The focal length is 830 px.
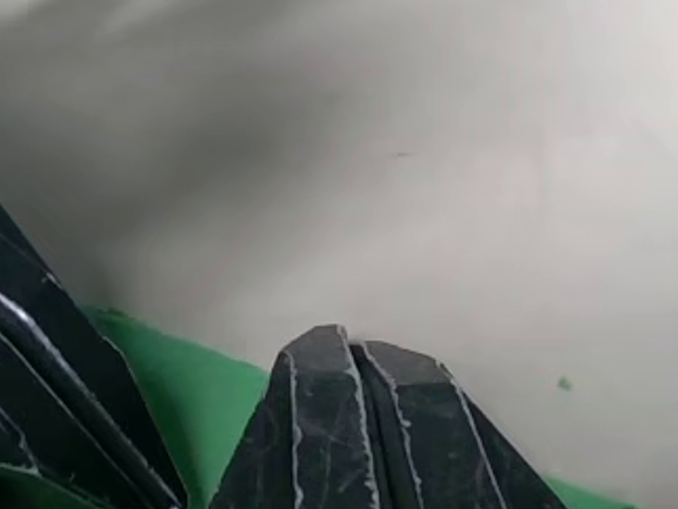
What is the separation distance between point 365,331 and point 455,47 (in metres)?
0.057

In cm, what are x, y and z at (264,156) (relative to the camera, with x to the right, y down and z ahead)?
(-1.1, -1.5, 12.4)

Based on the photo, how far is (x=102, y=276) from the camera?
0.110m

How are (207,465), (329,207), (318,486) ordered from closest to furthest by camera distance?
1. (318,486)
2. (207,465)
3. (329,207)

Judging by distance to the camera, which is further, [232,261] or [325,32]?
[325,32]

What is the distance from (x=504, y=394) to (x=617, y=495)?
0.018m

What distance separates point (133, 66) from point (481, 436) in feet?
0.291

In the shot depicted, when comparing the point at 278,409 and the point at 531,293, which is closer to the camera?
the point at 278,409

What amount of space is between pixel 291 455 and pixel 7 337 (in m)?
0.032

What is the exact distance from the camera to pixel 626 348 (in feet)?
0.362

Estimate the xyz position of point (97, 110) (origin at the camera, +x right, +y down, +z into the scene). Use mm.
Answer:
(-38, -23, 127)

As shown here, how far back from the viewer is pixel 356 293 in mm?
112

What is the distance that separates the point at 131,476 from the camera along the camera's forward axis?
0.083m

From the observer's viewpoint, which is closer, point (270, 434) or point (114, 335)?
point (270, 434)

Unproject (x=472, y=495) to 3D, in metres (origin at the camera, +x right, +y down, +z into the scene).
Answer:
(0.011, 0.019, 0.067)

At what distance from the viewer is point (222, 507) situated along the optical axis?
0.070 metres

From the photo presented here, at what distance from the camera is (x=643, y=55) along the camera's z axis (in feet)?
0.463

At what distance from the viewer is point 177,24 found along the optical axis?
0.140m

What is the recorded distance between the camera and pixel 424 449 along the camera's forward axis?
71mm

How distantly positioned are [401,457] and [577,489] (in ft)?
0.126

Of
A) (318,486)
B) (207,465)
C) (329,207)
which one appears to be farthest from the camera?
(329,207)

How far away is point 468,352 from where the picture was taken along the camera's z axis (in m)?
0.108

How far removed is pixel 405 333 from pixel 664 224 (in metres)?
0.043
